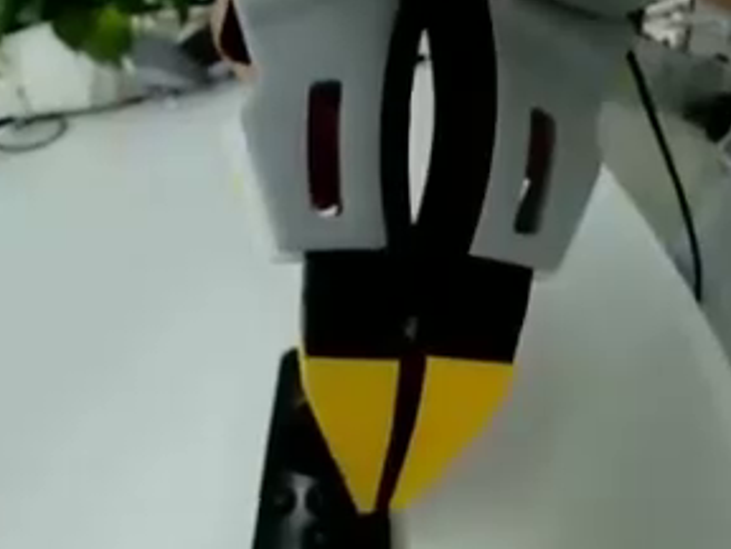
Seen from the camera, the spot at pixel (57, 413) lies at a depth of 17.9 centimetres.
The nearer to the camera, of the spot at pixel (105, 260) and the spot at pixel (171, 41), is the spot at pixel (105, 260).
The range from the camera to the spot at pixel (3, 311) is 23.6 centimetres.
